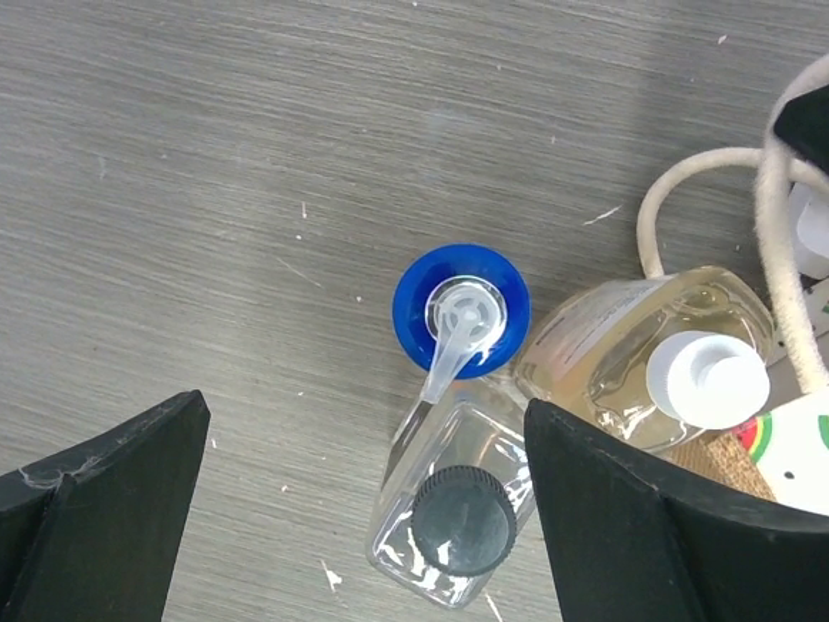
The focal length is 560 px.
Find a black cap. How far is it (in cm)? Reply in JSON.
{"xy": [463, 519], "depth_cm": 18.3}
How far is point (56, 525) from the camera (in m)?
0.08
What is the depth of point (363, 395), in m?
0.36
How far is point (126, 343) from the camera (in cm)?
37.8
